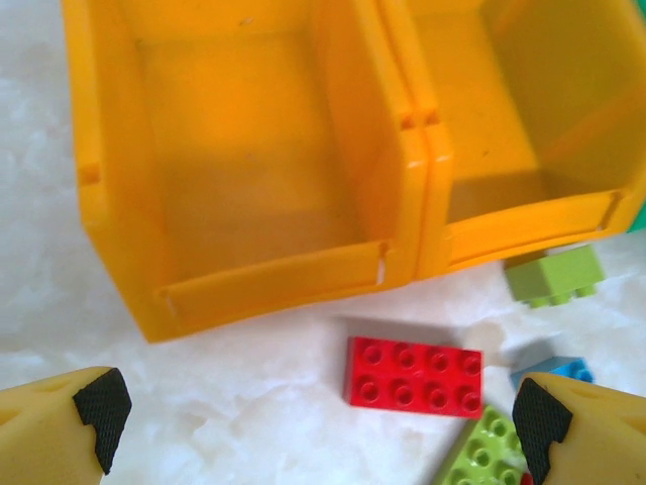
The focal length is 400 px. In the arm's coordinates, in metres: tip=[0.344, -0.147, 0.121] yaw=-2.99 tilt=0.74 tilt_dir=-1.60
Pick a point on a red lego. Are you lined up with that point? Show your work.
Red lego: at (398, 376)
Going straight down, the gripper lands at: (283, 373)
Offset right in the image: about 0.051 m
Offset up in the image: about -0.001 m
Image right, in the arm's axes = (cos(yaw), sin(yaw)) = (cos(-2.99), sin(-2.99)) = (-0.989, -0.151)
Image up, in the arm's axes = (-sin(yaw), cos(yaw)) = (0.151, -0.989)
Move = offset right * image right + offset up * image up = 0.051 * (-0.989, -0.151) + (-0.001) * (0.151, -0.989) = (-0.051, -0.007) m
New position = tip + move = (0.344, -0.147) + (-0.051, -0.007) = (0.293, -0.154) m
Distance to move = sqrt((-0.051)^2 + (-0.007)^2) = 0.051 m
Lined up (within 0.02 m)? 0.051 >= 0.02, so no
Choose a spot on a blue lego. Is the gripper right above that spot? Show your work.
Blue lego: at (572, 368)
Going straight down, the gripper lands at: (283, 373)
Offset right in the image: about 0.143 m
Offset up in the image: about 0.002 m
Image right, in the arm's axes = (cos(yaw), sin(yaw)) = (cos(-2.99), sin(-2.99)) = (-0.989, -0.151)
Image up, in the arm's axes = (-sin(yaw), cos(yaw)) = (0.151, -0.989)
Move = offset right * image right + offset up * image up = 0.143 * (-0.989, -0.151) + 0.002 * (0.151, -0.989) = (-0.141, -0.024) m
New position = tip + move = (0.344, -0.147) + (-0.141, -0.024) = (0.203, -0.171) m
Distance to move = sqrt((-0.141)^2 + (-0.024)^2) = 0.143 m
Lined up (within 0.02 m)? 0.143 >= 0.02, so no
